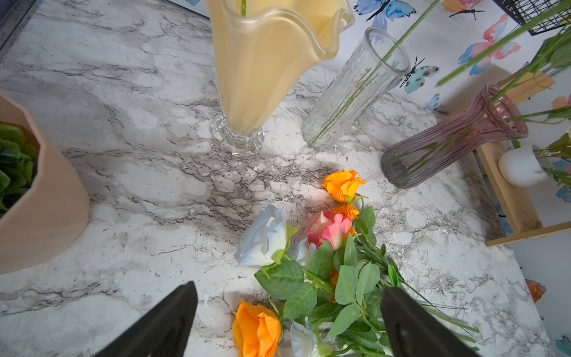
Operator: closer to the fingers: the orange rose near (256, 326) or the tan pot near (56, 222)
(A) the orange rose
(B) the tan pot
Robot: A
Operator: How far forward, along the gripper's axis, is the pink rose near (328, 227) from the tips of the jaws?
(A) 6.3 inches
(B) 12.3 inches
(C) 3.2 inches
Robot: A
Operator: Along the gripper's forward direction, how far do the fingertips have left to the purple vase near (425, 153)?
(A) 50.6 inches
(B) 24.6 inches
(C) 11.9 inches
Robot: C
